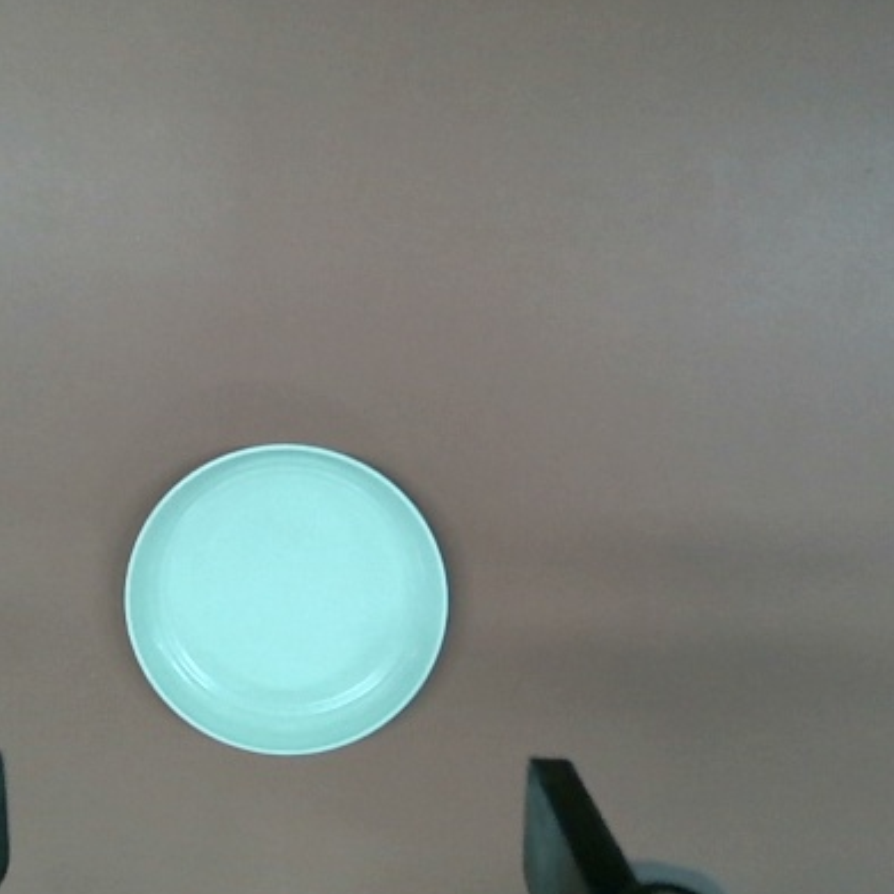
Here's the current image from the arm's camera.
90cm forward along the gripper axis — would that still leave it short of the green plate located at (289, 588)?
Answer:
No.
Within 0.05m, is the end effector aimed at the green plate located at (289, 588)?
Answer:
No.
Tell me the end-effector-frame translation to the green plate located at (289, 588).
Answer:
1.3cm to the left, 7.0cm down and 39.4cm forward.
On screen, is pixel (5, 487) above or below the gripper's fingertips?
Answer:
Above.
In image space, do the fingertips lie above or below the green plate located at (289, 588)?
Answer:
Below.
